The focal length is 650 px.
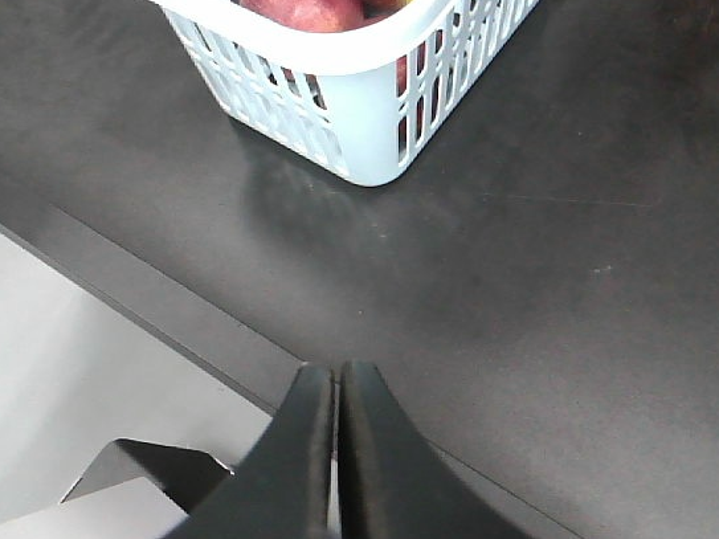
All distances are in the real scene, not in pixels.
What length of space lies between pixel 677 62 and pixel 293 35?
24.7cm

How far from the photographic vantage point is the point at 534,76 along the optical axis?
1.320 ft

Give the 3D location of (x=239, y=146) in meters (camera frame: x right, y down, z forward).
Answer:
(-0.078, -0.079, 0.417)

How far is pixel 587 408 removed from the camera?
0.314 m

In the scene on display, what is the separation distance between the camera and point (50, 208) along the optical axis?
36.1 cm

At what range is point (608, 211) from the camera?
0.356m

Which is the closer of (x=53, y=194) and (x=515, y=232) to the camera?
(x=515, y=232)

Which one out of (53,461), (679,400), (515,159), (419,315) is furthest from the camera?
(53,461)

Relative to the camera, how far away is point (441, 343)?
33.6 centimetres

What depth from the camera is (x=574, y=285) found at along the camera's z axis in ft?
1.119

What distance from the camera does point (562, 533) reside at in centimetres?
26.6

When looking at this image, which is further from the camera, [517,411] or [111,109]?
[111,109]

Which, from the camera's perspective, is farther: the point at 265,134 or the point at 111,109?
the point at 111,109

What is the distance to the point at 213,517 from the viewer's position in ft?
0.233

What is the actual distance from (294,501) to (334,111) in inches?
10.13

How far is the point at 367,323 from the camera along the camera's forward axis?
347 millimetres

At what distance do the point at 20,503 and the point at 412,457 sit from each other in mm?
1355

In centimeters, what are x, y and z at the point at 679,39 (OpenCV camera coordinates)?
(19.1, -13.8, 39.9)

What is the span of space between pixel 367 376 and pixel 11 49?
0.516 m

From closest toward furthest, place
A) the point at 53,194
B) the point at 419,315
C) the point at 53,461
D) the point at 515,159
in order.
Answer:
the point at 419,315 → the point at 515,159 → the point at 53,194 → the point at 53,461

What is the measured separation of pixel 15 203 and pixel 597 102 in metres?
0.338

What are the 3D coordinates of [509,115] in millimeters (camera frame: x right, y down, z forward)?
(88, -91, 392)

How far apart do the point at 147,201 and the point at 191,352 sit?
0.132 metres
